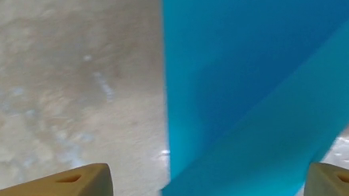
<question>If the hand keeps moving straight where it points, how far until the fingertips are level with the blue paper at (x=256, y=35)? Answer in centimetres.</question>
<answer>About 2.5 cm.</answer>
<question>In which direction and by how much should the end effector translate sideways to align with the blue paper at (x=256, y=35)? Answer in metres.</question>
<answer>0.015 m to the right.</answer>
